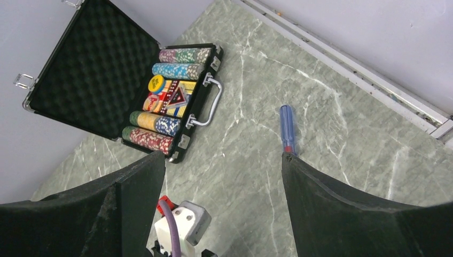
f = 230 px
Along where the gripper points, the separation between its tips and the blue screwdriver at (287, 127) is 17.9 cm.
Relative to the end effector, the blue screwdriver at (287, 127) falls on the right.
